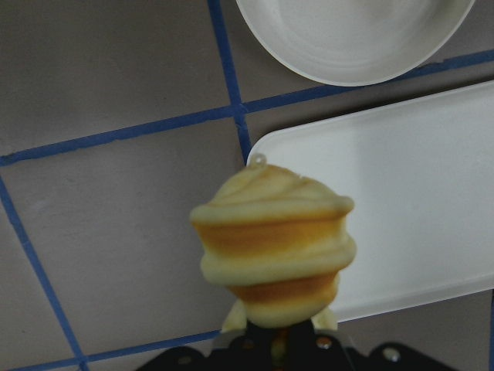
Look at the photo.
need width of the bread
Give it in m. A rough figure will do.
0.05 meters

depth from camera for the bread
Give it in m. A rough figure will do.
0.11 meters

